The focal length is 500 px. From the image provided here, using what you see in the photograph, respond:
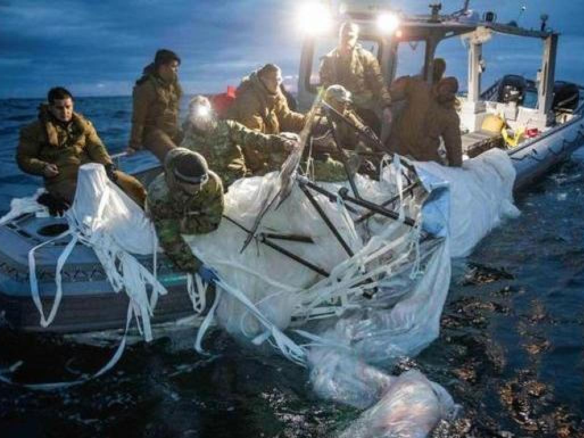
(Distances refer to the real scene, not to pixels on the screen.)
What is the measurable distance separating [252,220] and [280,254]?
46 cm

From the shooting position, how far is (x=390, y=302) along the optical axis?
5167 millimetres

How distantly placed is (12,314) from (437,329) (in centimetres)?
394

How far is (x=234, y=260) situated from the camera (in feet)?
15.8

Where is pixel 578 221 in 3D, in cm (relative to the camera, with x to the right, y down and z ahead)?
(535, 5, 927)

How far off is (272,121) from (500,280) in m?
3.71

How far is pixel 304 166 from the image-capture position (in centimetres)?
576

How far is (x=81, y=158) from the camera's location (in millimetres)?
5594

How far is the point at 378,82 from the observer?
7.54m

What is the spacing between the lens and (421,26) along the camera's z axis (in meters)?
8.38

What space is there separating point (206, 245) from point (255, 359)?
3.96ft

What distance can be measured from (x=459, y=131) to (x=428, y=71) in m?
1.81

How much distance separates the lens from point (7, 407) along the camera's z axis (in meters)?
4.36

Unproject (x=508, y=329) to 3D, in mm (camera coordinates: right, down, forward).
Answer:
(2379, 1218, 5480)

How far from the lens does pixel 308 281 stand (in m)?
5.07

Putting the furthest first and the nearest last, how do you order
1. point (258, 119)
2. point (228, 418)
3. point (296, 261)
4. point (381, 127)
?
point (381, 127), point (258, 119), point (296, 261), point (228, 418)

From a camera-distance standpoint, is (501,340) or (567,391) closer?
(567,391)

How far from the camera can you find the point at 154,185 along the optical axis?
4.72 metres

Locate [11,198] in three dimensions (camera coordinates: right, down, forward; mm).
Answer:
(-7034, -520, 12907)

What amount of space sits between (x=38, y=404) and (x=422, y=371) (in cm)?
340

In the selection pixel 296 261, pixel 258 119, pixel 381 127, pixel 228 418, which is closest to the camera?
pixel 228 418
